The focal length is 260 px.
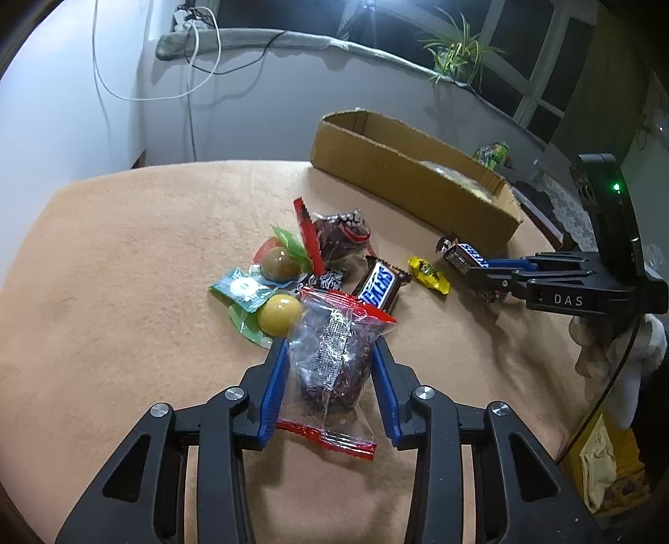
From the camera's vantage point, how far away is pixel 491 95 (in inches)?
48.88

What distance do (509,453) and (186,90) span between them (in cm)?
75.8

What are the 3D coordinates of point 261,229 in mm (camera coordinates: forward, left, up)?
(205, 56, 40)

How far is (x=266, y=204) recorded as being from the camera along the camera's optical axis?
22.9cm

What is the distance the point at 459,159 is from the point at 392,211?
189mm

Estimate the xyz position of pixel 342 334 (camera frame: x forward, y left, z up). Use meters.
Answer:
(0.118, -0.006, -0.026)

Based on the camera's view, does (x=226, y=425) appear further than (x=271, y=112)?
No

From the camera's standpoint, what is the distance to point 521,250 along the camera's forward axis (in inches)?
12.37

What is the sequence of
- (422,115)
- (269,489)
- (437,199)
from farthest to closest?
(422,115) → (437,199) → (269,489)

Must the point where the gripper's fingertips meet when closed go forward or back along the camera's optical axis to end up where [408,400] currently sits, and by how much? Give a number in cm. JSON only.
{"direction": "back", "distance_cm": 5.4}

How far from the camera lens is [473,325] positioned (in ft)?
0.633

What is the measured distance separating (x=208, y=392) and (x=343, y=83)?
71.4cm

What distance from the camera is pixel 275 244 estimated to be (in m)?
0.181

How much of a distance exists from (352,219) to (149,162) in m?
0.704

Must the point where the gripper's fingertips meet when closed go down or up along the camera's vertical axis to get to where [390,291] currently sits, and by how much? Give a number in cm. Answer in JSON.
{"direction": "up", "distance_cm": 2.6}

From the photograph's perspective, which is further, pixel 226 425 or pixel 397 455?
pixel 397 455

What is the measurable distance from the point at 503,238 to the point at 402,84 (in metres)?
0.600

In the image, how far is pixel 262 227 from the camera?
20.8 cm

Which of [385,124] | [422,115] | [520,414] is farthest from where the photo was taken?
[422,115]

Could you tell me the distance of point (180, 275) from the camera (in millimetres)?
159

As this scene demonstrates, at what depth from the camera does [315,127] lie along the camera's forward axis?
62.1cm

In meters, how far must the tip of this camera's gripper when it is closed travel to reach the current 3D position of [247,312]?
0.054

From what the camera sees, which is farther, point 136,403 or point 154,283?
point 154,283

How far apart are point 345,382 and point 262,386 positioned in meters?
0.041

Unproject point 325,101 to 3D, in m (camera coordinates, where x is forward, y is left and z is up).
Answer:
(0.567, 0.010, 0.469)

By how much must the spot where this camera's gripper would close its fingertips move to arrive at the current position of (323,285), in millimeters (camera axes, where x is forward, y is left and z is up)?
(35, 4, 30)

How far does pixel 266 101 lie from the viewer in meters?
0.530
